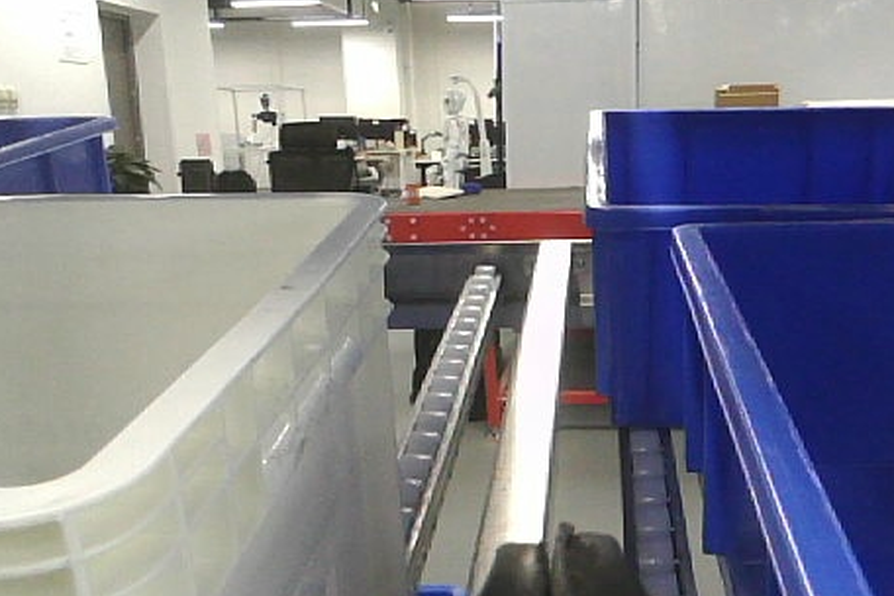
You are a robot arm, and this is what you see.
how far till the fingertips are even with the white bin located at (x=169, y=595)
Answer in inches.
3.7 inches
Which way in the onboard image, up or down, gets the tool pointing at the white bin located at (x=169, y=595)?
Down
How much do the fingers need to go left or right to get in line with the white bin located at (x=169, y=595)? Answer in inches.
Left 3.5 inches
